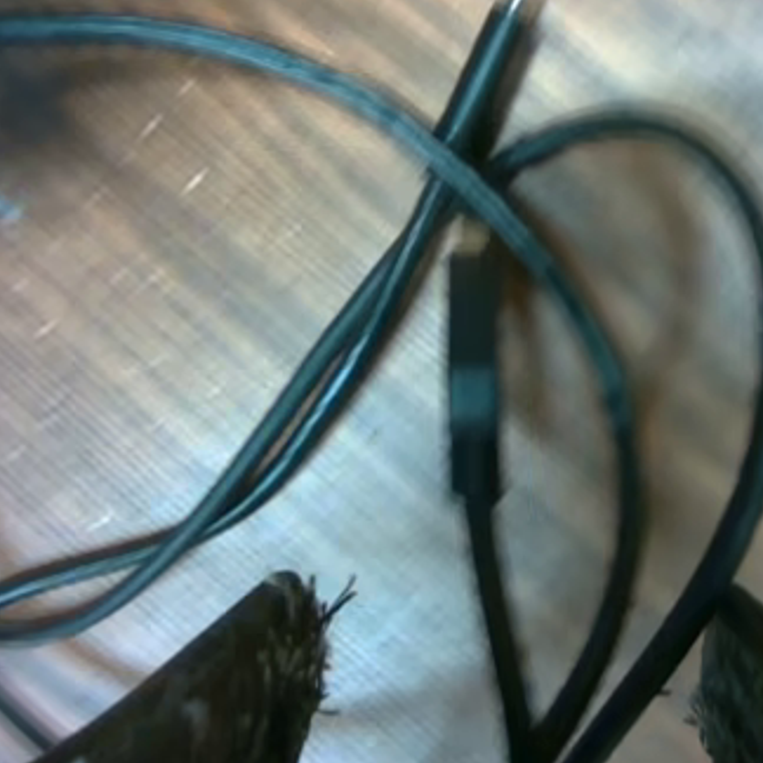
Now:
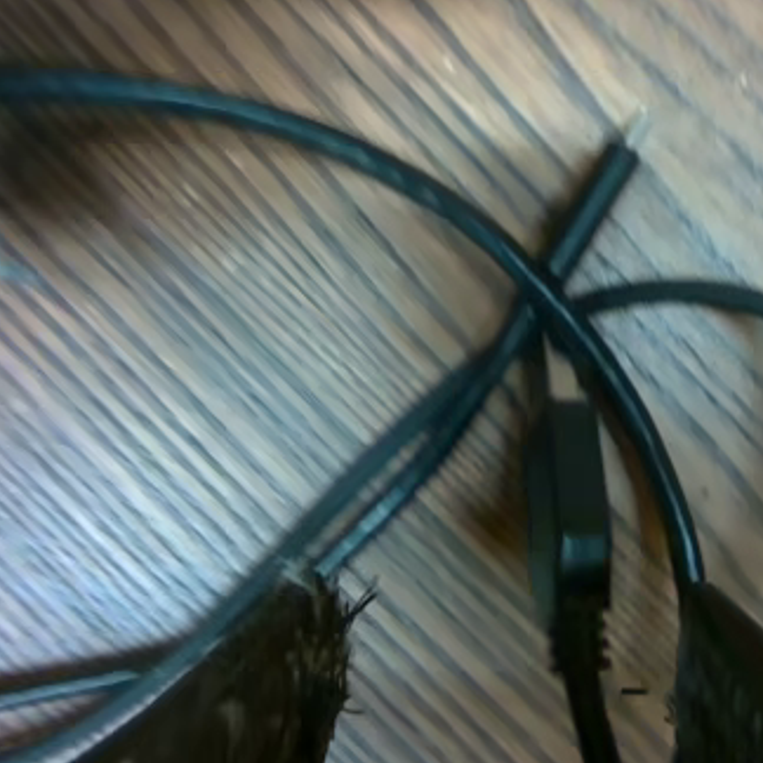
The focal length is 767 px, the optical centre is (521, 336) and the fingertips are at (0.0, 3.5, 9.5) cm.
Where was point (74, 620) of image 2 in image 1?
[112, 508]
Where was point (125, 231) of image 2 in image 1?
[105, 166]
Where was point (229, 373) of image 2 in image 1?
[212, 280]
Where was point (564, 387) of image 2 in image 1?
[467, 245]
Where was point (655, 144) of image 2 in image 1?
[558, 10]
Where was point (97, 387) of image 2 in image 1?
[103, 307]
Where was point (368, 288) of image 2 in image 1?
[314, 188]
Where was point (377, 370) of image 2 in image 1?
[330, 259]
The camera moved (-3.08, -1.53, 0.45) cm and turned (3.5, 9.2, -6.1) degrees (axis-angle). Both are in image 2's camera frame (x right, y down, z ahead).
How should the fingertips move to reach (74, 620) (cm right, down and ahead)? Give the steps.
Same point in image 1: (112, 508)
Lens distortion: small
Without the rotation = (112, 508) rotated by (-3.5, -9.2, 6.1) degrees = (-92, 523)
Shift in x = -92 - 74 = -166 px
Pixels from centre = -92 - 521 = -613 px
Depth = (focal length · move right - pixels from centre · move ahead) / shift = (767 · (-3.08) - (-613) · 0.45) / (-166) = (-2362.36 - (-275.85)) / (-166) = -2086.51 / (-166) = 12.6 cm
Right of the camera = (x - centre x) · depth / focal length = (74 - 521) · 12.6 / 767 = -7.3 cm
Down from the camera = (y - centre y) · depth / focal length = (620 - 336) · 12.6 / 767 = 4.7 cm
Offset = (right, down, depth) - fingertips = (-7.3, 4.7, 12.6) - (0.0, 3.5, 9.5) = (-7.3, 1.2, 3.1) cm
Between the fingers? no
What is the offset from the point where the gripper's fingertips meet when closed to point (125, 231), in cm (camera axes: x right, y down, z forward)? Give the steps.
Same point in image 1: (105, 166)
Lens distortion: small
Without the rotation = (105, 166) rotated by (-3.5, -9.2, 6.1) degrees = (-42, 145)
Shift in x = -42 - 125 = -167 px
Pixels from centre = -42 - 521 = -563 px
Depth = (focal length · move right - pixels from centre · move ahead) / shift = (767 · (-3.08) - (-563) · 0.45) / (-167) = (-2362.36 - (-253.35)) / (-167) = -2109.01 / (-167) = 12.6 cm
Right of the camera = (x - centre x) · depth / focal length = (125 - 521) · 12.6 / 767 = -6.5 cm
Down from the camera = (y - centre y) · depth / focal length = (231 - 336) · 12.6 / 767 = -1.7 cm
Offset = (right, down, depth) - fingertips = (-6.5, -1.7, 12.6) - (0.0, 3.5, 9.5) = (-6.5, -5.2, 3.1) cm
Between the fingers? no
